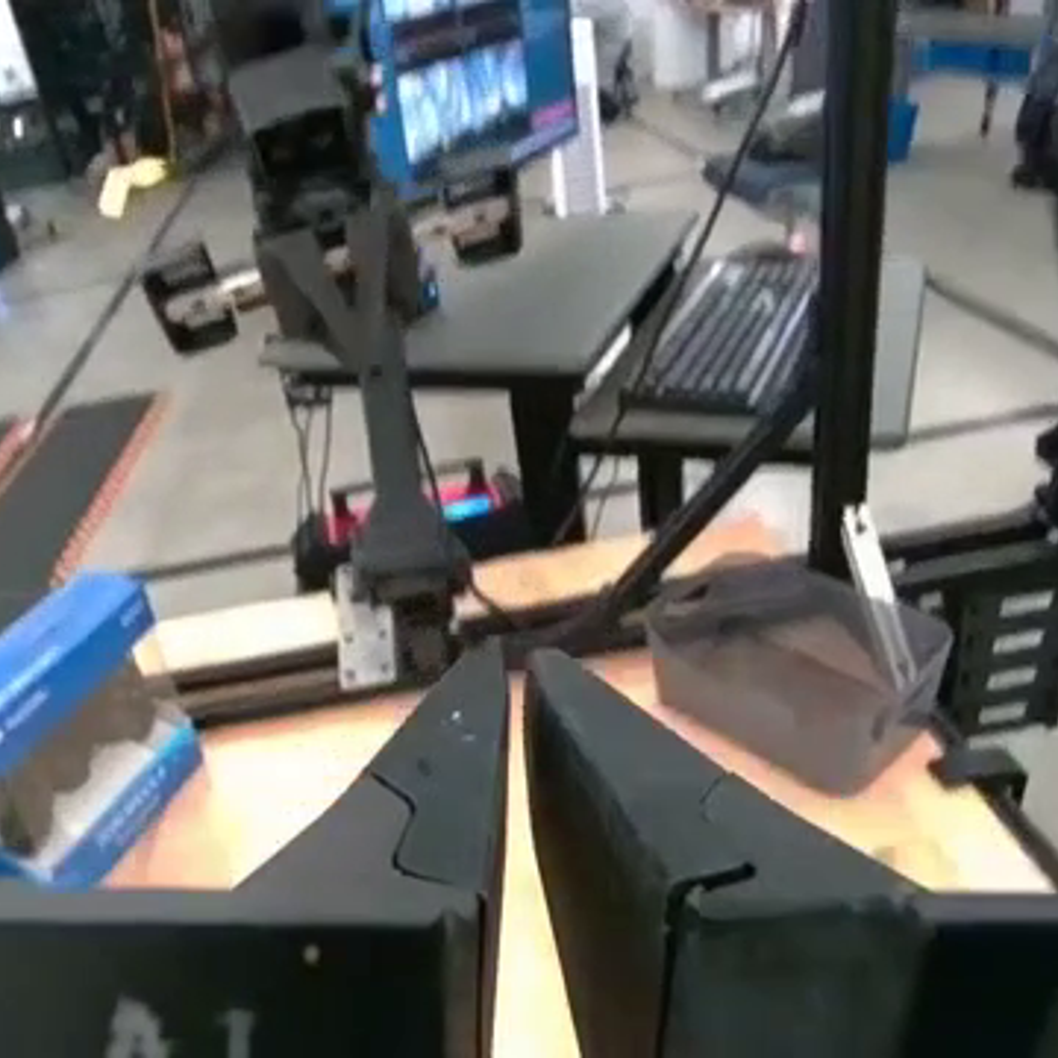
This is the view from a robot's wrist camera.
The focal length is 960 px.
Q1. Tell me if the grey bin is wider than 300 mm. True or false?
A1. False.

